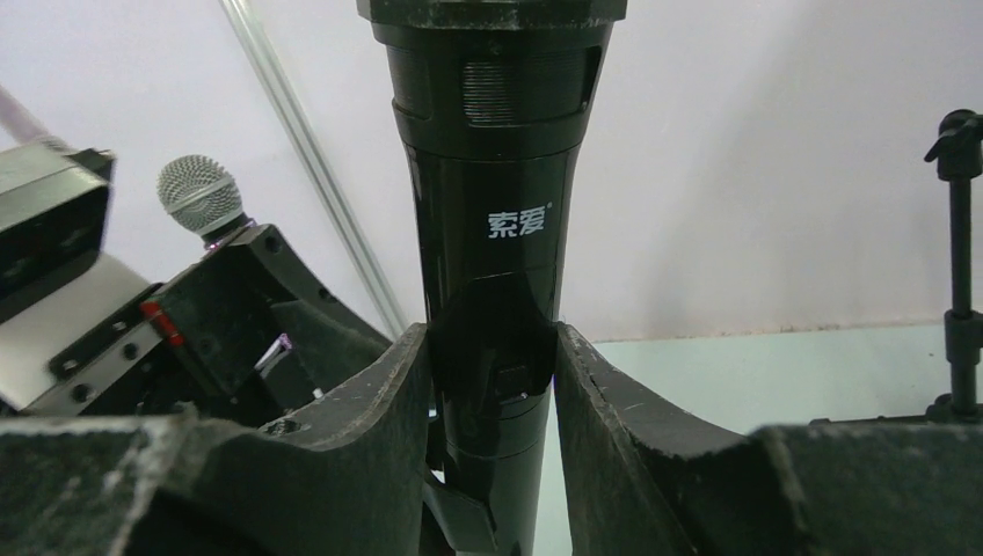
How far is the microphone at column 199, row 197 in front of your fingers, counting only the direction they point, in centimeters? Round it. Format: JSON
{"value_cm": 18}
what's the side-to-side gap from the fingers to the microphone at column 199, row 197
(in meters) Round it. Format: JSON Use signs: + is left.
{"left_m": 0.20}
